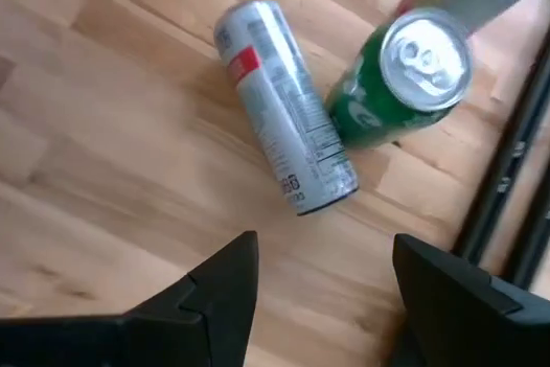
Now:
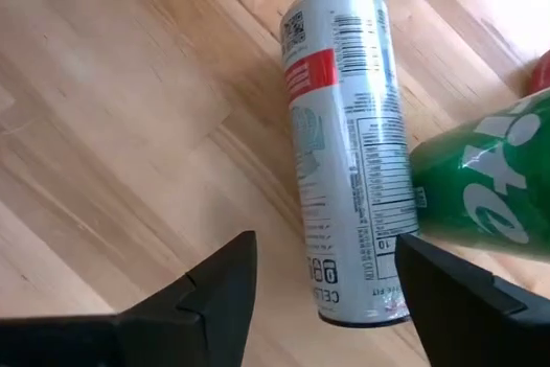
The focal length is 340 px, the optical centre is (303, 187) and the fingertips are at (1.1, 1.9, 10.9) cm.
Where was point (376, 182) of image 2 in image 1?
[304, 118]
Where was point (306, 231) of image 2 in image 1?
[272, 165]
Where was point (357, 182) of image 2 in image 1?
[292, 122]
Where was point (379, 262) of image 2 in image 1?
[320, 165]
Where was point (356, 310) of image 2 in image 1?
[315, 199]
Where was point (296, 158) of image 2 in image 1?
[250, 121]
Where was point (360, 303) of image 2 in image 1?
[316, 194]
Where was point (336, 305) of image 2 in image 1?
[303, 201]
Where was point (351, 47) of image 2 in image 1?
[263, 39]
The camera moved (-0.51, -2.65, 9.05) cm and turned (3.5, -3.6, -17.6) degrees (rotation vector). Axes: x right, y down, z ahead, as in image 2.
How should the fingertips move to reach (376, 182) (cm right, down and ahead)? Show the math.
In image 1: (304, 118)
Lens distortion: small
Without the rotation = (304, 118) rotated by (-3.5, 3.6, 17.6) degrees = (343, 146)
Disparity in y = 146 - 182 = -36 px
Pixels from centre = 146 - 187 = -41 px
Depth = (focal length * move down - pixels from centre * move ahead) / disparity = (340 * (-2.65) - (-41) * 9.05) / (-36) = (-901 - (-371.05)) / (-36) = -529.95 / (-36) = 14.7 cm
Right of the camera = (x - centre x) * depth / focal length = (376 - 303) * 14.7 / 340 = 3.2 cm
Down from the camera = (y - centre y) * depth / focal length = (182 - 187) * 14.7 / 340 = -0.2 cm
Offset = (right, down, depth) - fingertips = (3.2, -0.2, 14.7) - (1.1, 1.9, 10.9) = (2.1, -2.1, 3.8) cm
Would closing now pinch that exact spot? no
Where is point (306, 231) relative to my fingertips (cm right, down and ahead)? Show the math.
In image 1: (272, 165)
Lens distortion: small
Without the rotation = (272, 165) rotated by (-3.5, 3.6, 17.6) degrees = (298, 180)
Disparity in y = 180 - 231 = -51 px
Pixels from centre = 180 - 187 = -7 px
Depth = (focal length * move down - pixels from centre * move ahead) / disparity = (340 * (-2.65) - (-7) * 9.05) / (-51) = (-901 - (-63.35)) / (-51) = -837.65 / (-51) = 16.4 cm
Right of the camera = (x - centre x) * depth / focal length = (306 - 303) * 16.4 / 340 = 0.1 cm
Down from the camera = (y - centre y) * depth / focal length = (231 - 187) * 16.4 / 340 = 2.1 cm
Offset = (right, down, depth) - fingertips = (0.1, 2.1, 16.4) - (1.1, 1.9, 10.9) = (-1.0, 0.2, 5.5) cm
Would closing now pinch that exact spot? no
